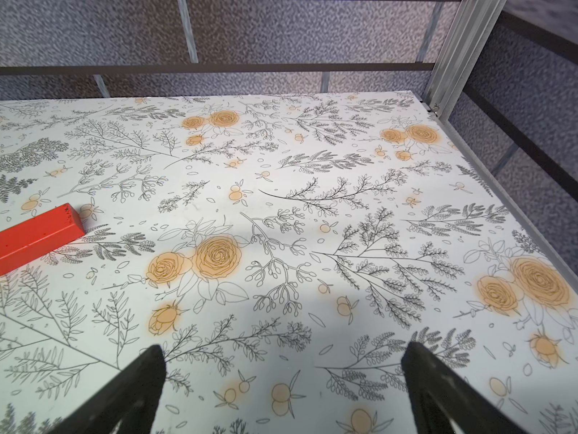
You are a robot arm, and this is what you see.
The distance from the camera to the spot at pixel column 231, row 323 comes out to 16.7 cm.
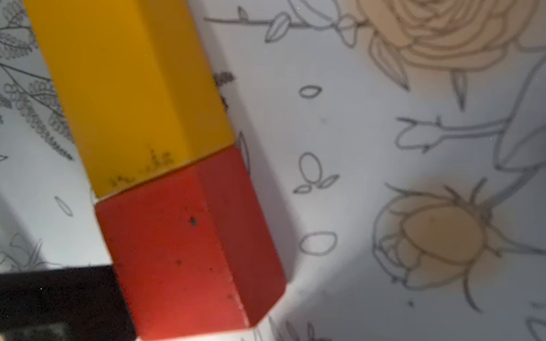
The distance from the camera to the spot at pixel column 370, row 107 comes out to 8.0 cm.
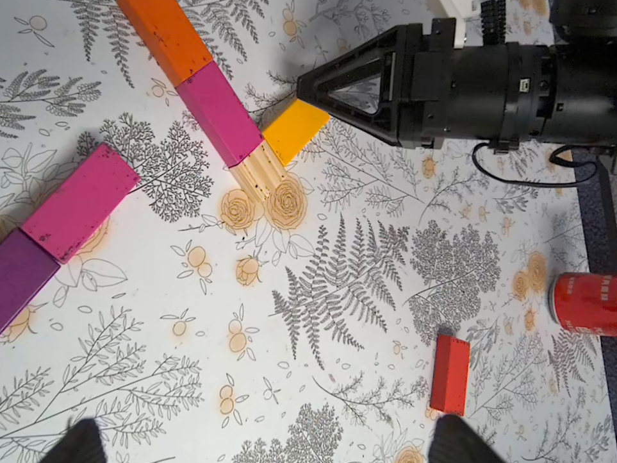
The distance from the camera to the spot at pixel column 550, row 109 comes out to 25.3 cm.
